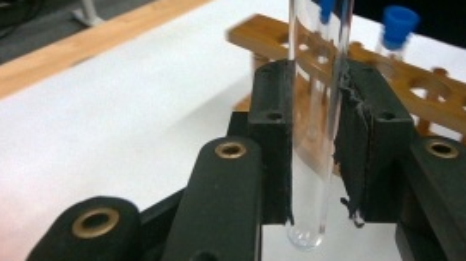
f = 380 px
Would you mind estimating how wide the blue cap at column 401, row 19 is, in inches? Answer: Around 0.6 inches across.
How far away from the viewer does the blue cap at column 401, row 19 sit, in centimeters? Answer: Approximately 19.2 centimeters.
